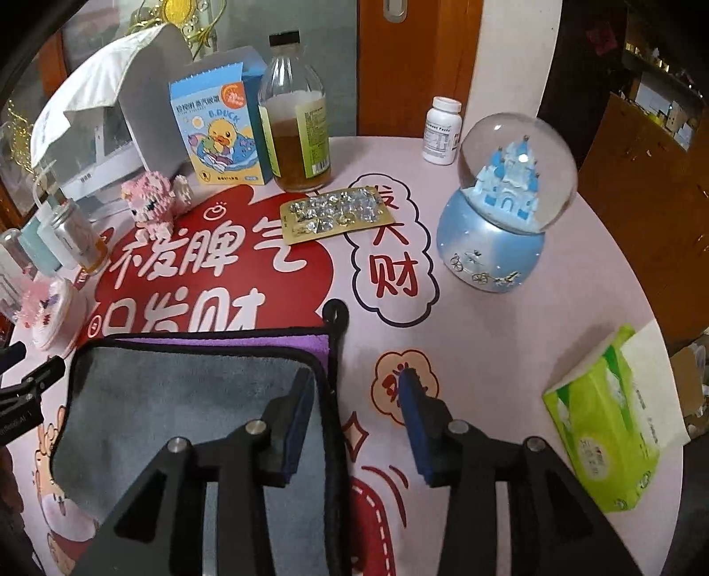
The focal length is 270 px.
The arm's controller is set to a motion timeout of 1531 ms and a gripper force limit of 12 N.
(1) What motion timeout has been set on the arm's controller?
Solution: The motion timeout is set to 1531 ms.
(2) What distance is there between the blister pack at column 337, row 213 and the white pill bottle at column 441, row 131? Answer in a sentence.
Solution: I'd say 20.1cm.
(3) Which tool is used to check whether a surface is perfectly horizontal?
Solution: A spirit level
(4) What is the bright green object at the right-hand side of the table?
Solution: A soft pack of tissues
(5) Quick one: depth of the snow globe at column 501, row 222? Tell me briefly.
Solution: Depth: 17.8cm.
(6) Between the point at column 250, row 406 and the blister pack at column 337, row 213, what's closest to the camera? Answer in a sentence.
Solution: Pretty sure it's the point at column 250, row 406.
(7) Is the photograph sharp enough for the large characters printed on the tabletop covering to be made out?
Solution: Yes, the large printed characters are clear enough to be made out.
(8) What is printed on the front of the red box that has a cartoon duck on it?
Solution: The box with the cartoon duck is blue, not red, and its front shows the duck along with Chinese text.
